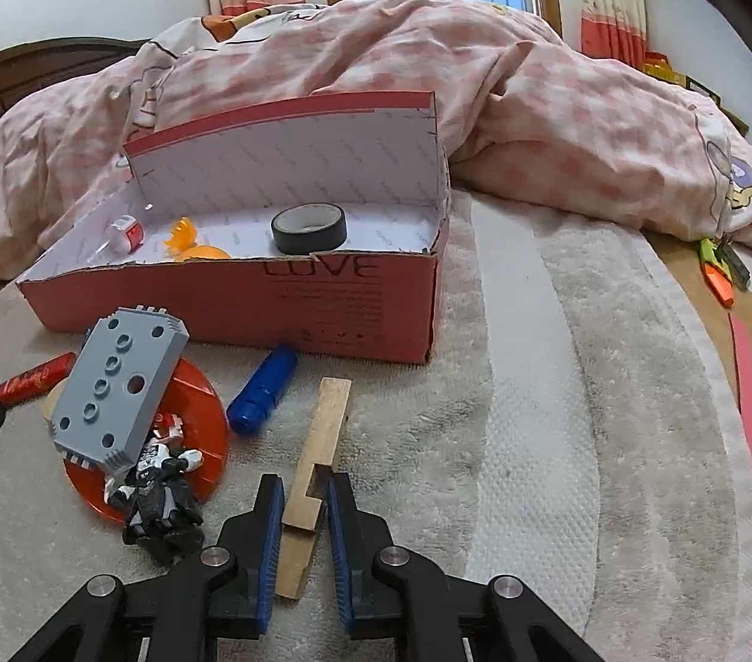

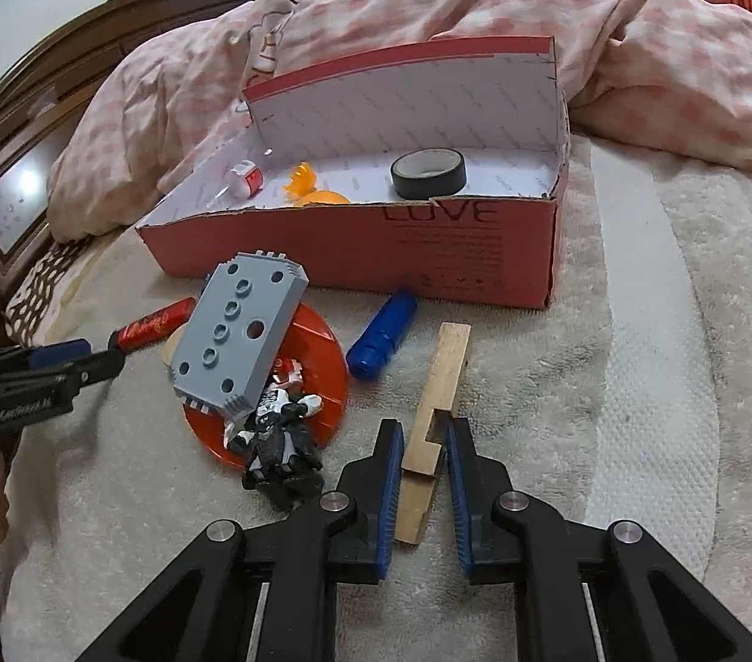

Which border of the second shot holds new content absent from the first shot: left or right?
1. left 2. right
1. left

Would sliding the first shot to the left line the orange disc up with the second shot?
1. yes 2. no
2. no

